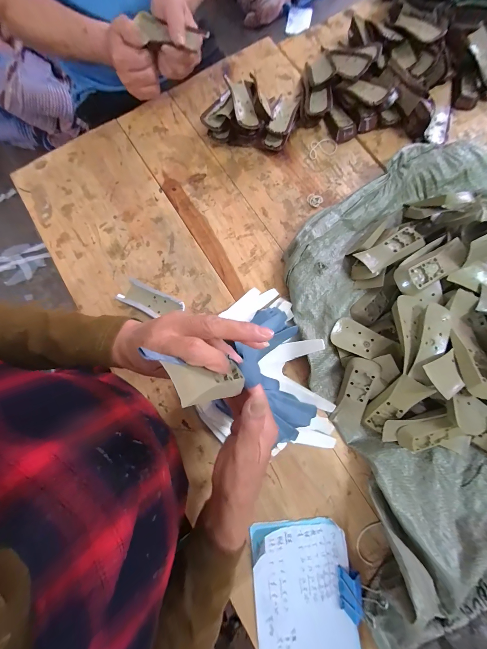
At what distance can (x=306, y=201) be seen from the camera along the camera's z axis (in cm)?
44.3

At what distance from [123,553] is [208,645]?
0.192 meters

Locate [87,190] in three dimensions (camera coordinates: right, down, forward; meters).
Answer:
(-0.296, -0.254, 0.452)

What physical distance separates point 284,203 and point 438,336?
1.074 feet

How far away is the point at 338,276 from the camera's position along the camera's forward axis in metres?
0.389

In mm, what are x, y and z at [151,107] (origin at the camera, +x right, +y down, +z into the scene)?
(-186, -438, 483)

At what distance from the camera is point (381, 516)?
1.037 ft

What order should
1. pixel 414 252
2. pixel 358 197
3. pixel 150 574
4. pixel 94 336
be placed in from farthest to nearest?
pixel 358 197 > pixel 414 252 > pixel 94 336 > pixel 150 574

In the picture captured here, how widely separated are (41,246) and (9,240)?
6.46 inches

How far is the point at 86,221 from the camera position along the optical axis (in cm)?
43.7

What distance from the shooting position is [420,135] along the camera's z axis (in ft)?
1.461

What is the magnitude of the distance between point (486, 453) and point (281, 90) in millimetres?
753

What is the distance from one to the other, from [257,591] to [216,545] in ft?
0.672

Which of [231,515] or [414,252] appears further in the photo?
[414,252]

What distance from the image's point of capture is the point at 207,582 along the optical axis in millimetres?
228

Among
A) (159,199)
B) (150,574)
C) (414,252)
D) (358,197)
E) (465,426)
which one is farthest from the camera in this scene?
(159,199)

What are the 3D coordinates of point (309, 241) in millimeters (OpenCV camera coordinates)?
(103, -130, 373)

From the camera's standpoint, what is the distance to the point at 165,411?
1.245 feet

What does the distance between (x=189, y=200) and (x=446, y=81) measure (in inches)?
22.83

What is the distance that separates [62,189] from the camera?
0.451 meters

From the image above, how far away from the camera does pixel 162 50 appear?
38.4cm

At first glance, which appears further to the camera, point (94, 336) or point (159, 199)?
point (159, 199)

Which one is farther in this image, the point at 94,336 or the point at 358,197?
the point at 358,197
